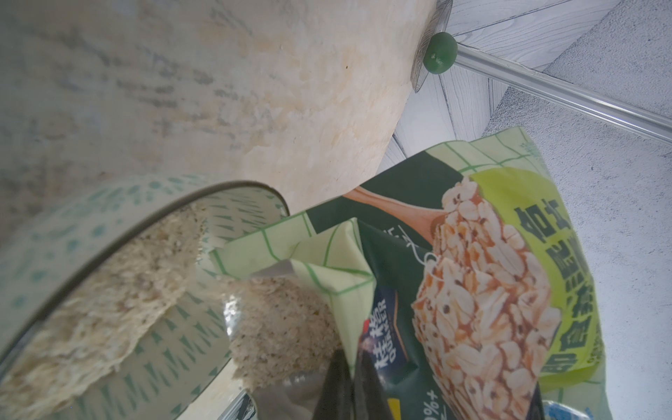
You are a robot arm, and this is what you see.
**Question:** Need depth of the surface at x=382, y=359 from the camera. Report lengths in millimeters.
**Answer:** Its depth is about 99 millimeters.

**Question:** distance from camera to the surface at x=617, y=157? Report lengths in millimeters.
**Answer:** Looks like 491 millimeters.

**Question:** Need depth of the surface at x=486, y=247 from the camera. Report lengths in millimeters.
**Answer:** Around 109 millimeters.

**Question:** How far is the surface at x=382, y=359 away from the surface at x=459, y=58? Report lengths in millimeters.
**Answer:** Around 633 millimeters.

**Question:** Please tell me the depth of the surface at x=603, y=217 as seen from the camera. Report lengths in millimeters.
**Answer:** Estimated at 515 millimeters.

